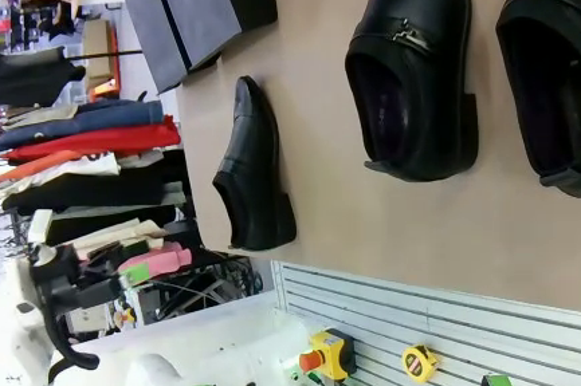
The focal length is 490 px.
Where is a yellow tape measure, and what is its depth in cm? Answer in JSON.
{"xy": [417, 359], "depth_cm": 76.0}
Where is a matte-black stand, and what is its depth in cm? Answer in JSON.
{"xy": [200, 0], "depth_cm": 66.7}
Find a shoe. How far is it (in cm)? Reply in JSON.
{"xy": [409, 44], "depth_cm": 37.6}
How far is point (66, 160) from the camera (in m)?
1.637
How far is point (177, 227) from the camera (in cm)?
196.4
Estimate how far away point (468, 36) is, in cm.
40.8
